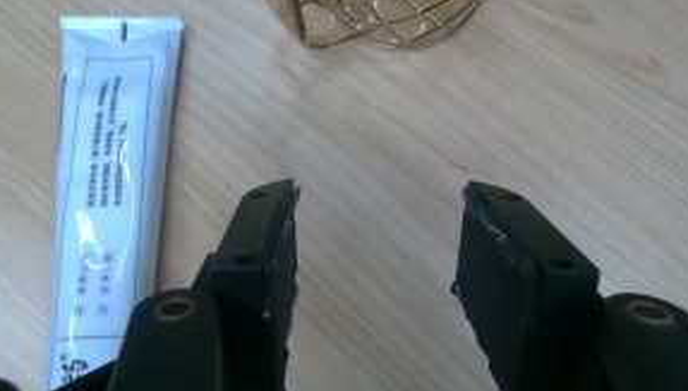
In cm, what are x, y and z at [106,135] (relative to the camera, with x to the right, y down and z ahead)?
(-8.2, -2.1, 17.7)

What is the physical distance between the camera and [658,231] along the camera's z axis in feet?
0.679

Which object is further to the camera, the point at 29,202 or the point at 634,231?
the point at 634,231

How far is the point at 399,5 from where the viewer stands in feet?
0.625

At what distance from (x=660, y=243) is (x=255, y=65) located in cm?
17.4

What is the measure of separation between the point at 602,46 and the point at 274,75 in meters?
0.142

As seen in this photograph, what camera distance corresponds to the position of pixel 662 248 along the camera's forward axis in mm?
205

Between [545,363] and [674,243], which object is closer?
[545,363]

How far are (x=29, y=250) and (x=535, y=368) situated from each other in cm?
17.5

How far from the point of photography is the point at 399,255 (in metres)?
0.194

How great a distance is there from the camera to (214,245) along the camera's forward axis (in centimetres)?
18.8

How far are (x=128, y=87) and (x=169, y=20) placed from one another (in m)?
0.035

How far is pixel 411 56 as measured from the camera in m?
0.218

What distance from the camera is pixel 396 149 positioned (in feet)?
0.674

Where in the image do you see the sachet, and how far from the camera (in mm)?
(109, 169), 173 mm

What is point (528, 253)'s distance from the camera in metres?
0.078

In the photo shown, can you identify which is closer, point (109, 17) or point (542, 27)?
point (109, 17)

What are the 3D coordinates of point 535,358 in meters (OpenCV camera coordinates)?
(0.027, 0.023, 0.075)
